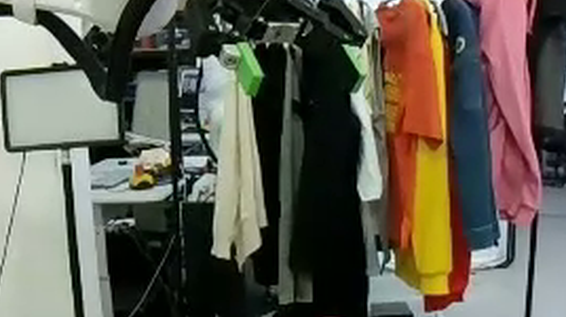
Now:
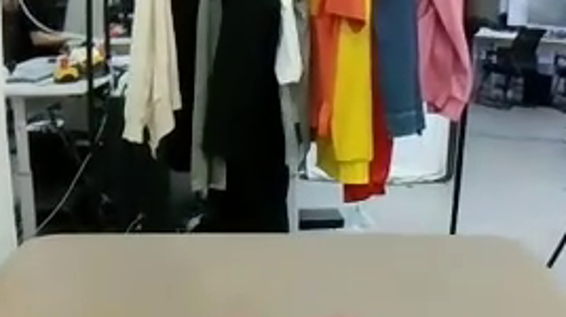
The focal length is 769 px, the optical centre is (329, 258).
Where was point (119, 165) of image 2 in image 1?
[194, 268]
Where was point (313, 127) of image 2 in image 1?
[393, 240]
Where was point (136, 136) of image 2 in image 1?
[224, 253]
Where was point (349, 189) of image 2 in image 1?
[430, 299]
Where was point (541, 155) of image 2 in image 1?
out of view
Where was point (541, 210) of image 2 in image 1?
out of view
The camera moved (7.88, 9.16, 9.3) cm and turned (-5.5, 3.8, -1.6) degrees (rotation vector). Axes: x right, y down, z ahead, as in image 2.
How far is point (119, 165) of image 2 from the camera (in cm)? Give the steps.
In image 1: (194, 268)
Lens distortion: too large to triangulate
Depth by eye ≈ 305.5 cm
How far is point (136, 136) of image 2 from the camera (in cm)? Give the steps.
In image 1: (224, 253)
Lens distortion: too large to triangulate
Depth by eye ≈ 188.3 cm
